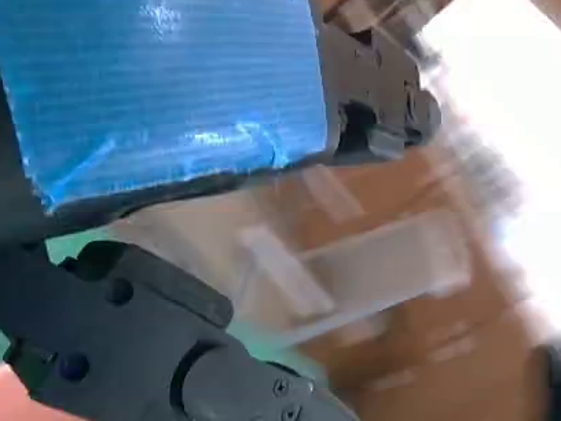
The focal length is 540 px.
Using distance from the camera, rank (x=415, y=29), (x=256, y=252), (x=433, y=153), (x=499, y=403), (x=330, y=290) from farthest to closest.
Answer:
(x=415, y=29) > (x=433, y=153) > (x=499, y=403) > (x=330, y=290) > (x=256, y=252)

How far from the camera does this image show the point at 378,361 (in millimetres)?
1982

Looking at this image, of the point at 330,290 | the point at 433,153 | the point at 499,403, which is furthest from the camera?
the point at 433,153

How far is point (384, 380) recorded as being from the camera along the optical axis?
2.030m

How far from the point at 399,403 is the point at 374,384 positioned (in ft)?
0.443

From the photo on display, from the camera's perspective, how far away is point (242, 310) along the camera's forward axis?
108.2 centimetres

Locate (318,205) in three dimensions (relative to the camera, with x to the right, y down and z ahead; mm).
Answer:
(190, -21, 2672)

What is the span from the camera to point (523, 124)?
8.098 ft

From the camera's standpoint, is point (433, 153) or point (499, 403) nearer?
point (499, 403)

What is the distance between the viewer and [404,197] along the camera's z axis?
235.8cm

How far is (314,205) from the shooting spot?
2.686 meters

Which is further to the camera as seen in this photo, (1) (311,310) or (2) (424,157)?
(2) (424,157)

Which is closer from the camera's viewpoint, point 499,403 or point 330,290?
point 330,290

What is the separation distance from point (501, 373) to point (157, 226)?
4.330 ft

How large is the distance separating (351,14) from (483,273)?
2188 millimetres

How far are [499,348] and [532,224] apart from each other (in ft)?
2.205

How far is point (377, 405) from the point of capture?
2004 mm

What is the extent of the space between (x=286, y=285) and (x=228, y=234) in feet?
0.544

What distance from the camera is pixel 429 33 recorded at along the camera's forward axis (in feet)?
10.349

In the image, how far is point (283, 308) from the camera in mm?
1141

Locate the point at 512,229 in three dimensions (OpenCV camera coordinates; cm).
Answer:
(91.2, 7.1, 204.5)

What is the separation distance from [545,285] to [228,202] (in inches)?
50.72

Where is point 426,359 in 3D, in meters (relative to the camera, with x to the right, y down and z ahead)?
(0.552, 0.563, 1.955)
